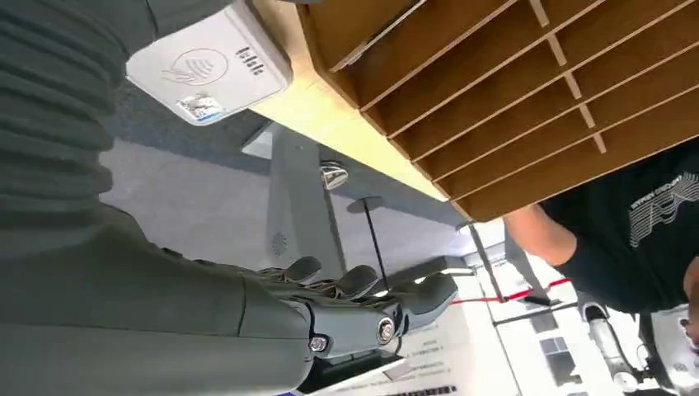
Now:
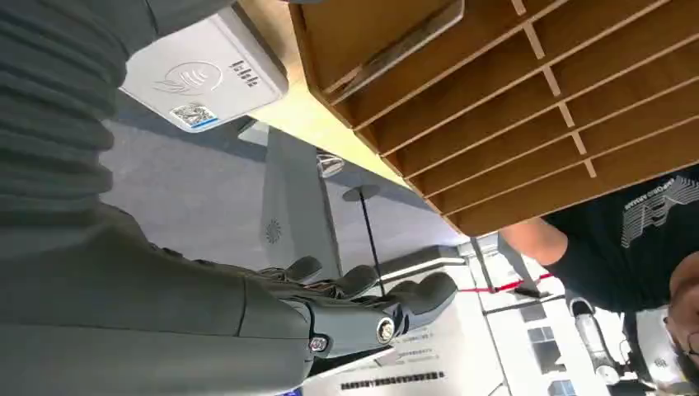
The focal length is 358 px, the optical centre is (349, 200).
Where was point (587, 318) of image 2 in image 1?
[601, 323]
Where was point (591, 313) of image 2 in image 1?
[605, 317]
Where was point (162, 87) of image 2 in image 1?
[170, 76]
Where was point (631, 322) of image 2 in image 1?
[647, 324]
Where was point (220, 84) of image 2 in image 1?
[226, 73]
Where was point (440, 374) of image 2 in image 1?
[452, 388]
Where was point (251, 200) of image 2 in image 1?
[256, 215]
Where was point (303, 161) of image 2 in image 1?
[307, 171]
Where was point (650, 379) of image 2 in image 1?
[671, 385]
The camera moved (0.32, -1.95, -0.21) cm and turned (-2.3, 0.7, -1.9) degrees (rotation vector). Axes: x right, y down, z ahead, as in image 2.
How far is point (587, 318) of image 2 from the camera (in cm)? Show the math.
In image 1: (601, 323)
Lens distortion: small
Corrected for the turn = (601, 323) rotated by (2.3, -0.7, 1.9) degrees = (587, 314)
Parallax in y = 314 - 318 = -4 px, too small to triangulate
Depth ≈ 165.9 cm
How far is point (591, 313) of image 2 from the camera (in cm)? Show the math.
In image 1: (605, 317)
Lens distortion: small
Corrected for the turn = (605, 317) rotated by (2.3, -0.7, 1.9) degrees = (592, 309)
Parallax in y = 309 - 313 = -4 px, too small to triangulate
Depth ≈ 166.0 cm
